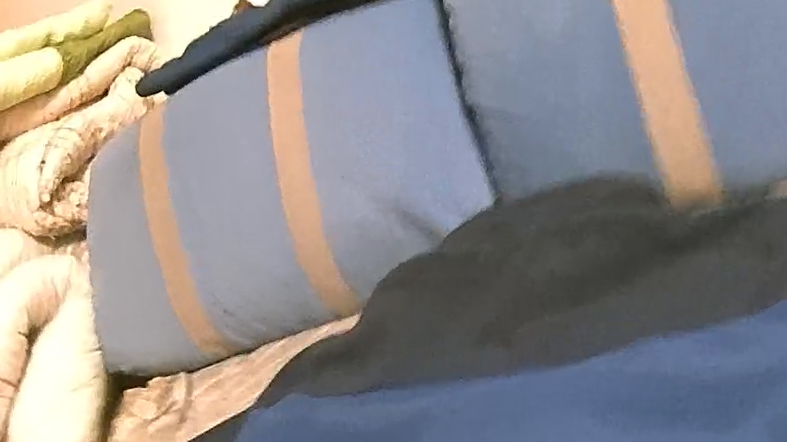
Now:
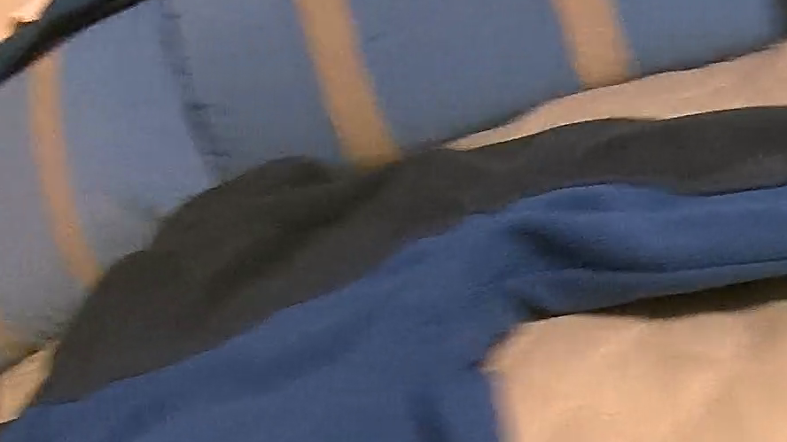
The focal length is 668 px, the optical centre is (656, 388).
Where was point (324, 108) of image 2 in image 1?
[640, 131]
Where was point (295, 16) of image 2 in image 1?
[609, 28]
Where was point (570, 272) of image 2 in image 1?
out of view
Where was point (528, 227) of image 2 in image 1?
out of view
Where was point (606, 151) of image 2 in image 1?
out of view
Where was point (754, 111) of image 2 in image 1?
out of view
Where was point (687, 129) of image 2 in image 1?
out of view
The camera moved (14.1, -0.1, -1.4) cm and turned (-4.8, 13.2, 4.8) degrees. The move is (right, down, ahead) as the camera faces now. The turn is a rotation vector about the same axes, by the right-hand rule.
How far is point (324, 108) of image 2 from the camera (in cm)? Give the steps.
Same point in image 1: (640, 131)
Lens distortion: too large to triangulate
Depth ≈ 48.6 cm
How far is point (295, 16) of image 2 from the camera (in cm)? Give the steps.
Same point in image 1: (609, 28)
Lens distortion: too large to triangulate
Depth ≈ 44.4 cm
